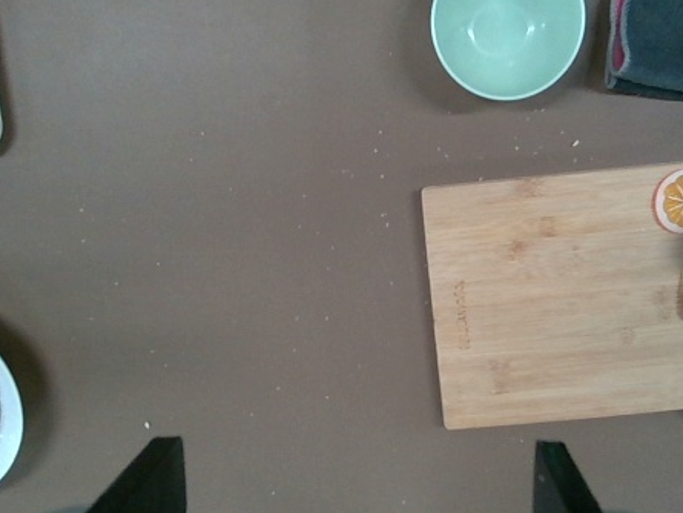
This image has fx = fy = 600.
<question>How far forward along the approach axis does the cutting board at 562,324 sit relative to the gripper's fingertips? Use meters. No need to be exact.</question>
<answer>0.38</answer>
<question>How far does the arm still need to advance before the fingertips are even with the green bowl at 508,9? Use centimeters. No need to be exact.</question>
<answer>35</answer>
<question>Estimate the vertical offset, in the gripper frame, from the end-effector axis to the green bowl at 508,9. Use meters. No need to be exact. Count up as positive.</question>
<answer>0.21</answer>
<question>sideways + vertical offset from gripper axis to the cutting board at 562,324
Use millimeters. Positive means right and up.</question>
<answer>(161, -65)</answer>
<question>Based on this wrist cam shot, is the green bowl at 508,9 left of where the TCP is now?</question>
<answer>No</answer>
